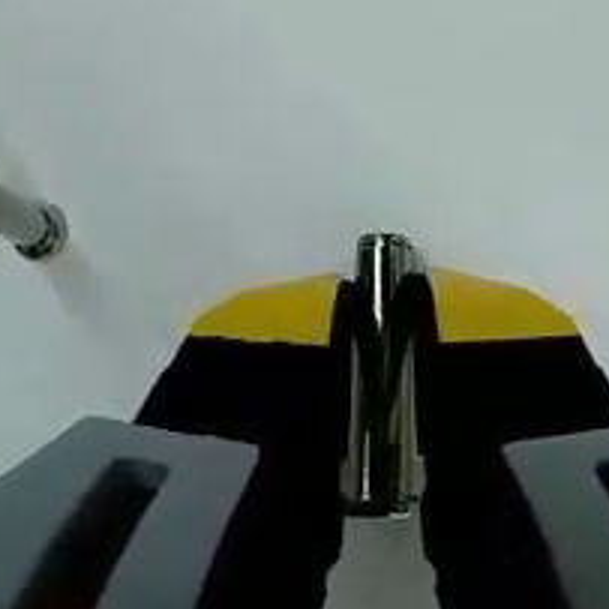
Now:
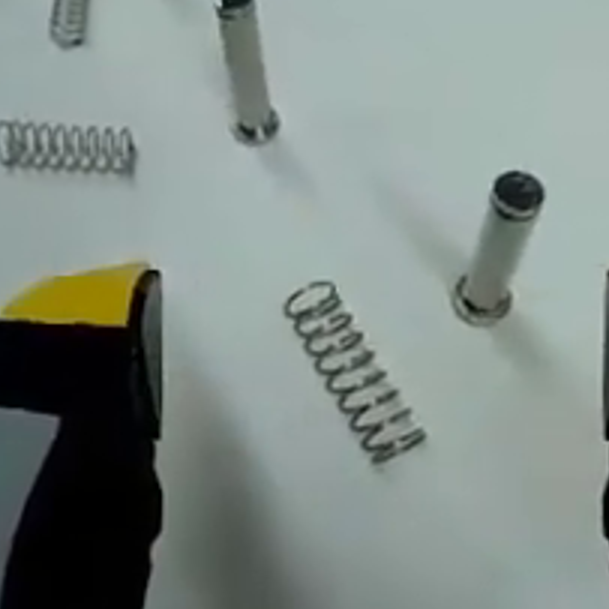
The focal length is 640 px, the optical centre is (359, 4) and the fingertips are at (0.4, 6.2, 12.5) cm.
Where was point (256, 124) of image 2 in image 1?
[36, 237]
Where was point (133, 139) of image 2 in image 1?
out of view
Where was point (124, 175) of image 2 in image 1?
out of view
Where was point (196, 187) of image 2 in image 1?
out of view
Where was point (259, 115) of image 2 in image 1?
[35, 225]
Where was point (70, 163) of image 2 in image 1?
out of view
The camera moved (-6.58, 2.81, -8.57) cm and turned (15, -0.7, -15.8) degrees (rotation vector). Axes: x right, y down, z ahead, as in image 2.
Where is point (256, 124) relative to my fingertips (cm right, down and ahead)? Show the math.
Same point in image 1: (36, 237)
Lens distortion: too large to triangulate
Depth by eye ≈ 21.0 cm
Right of the camera = (x - centre x) · depth / focal length = (256 - 359) · 21.0 / 640 = -3.4 cm
Down from the camera = (y - centre y) · depth / focal length = (124 - 4) · 21.0 / 640 = 3.9 cm
Offset = (right, down, depth) - fingertips = (-3.4, 3.9, 21.0) - (0.4, 6.2, 12.5) = (-3.8, -2.3, 8.5) cm
Would closing now pinch that exact spot? no
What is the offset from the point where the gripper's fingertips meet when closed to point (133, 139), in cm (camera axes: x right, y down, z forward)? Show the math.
Same point in image 1: out of view, so can't triangulate
Depth by eye ≈ 21.2 cm
Right of the camera ≈ -8.0 cm
Down from the camera ≈ 4.8 cm
Offset = (right, down, depth) - fingertips = (-8.0, 4.8, 21.2) - (0.4, 6.2, 12.5) = (-8.4, -1.4, 8.7) cm
Would closing now pinch that exact spot? no
